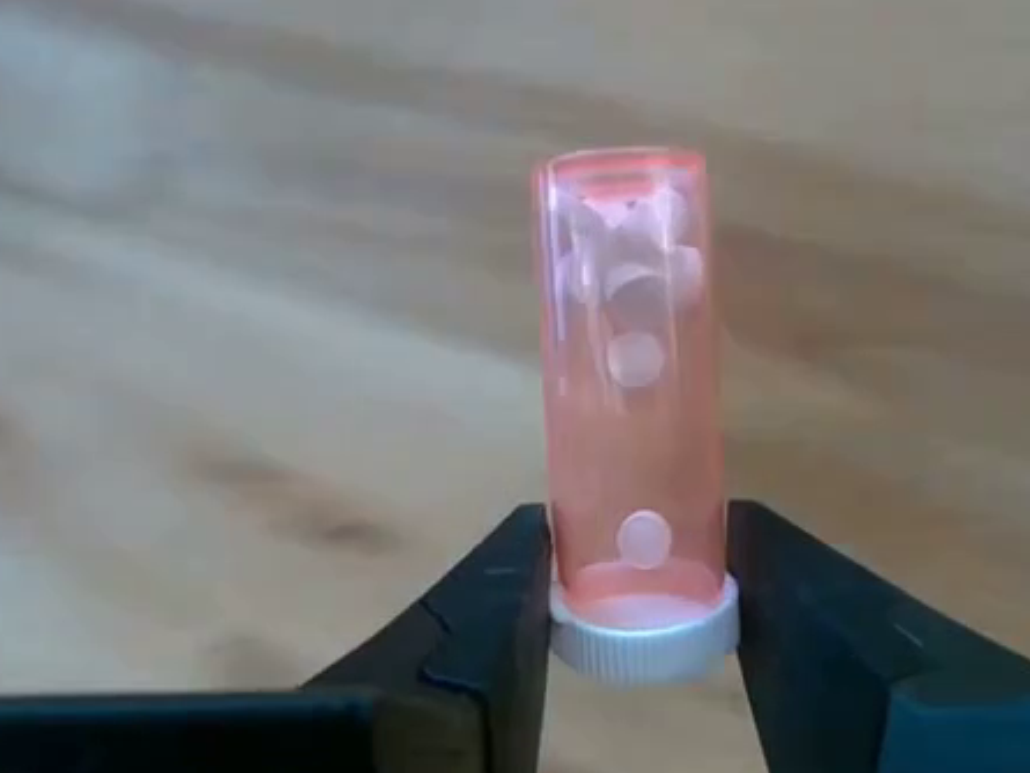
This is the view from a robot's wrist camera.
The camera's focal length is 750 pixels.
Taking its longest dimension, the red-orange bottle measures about 64 mm.
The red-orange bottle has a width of 22 mm.
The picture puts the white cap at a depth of 86 mm.
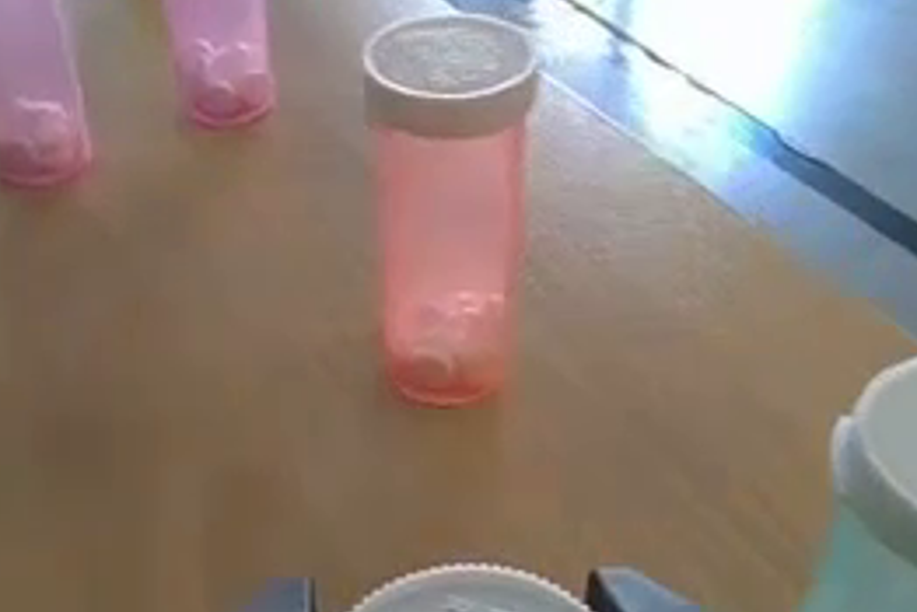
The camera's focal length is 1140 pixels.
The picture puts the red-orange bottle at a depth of 174 mm.
